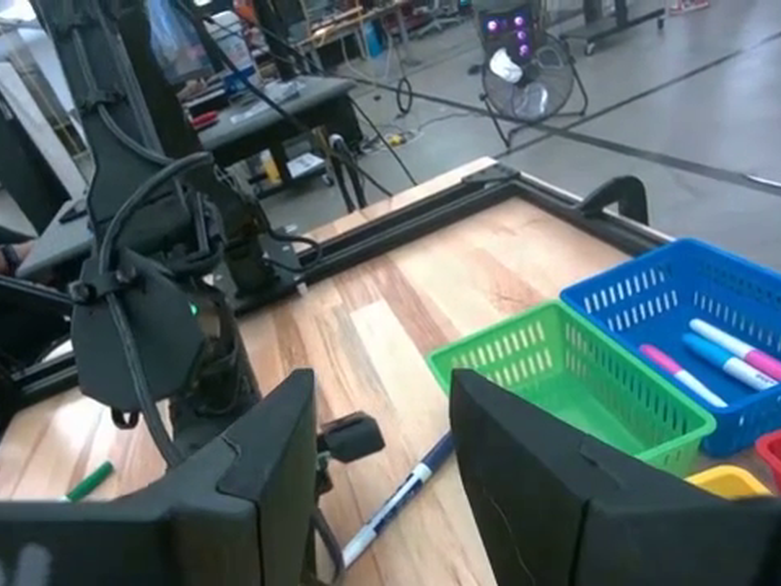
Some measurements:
the pink-capped marker @ (755, 357) distance along gripper axis	0.21 m
the blue-capped marker @ (705, 349) fingertip range	0.37 m
the pink-capped marker @ (755, 357) lateral displacement	right 0.27 m
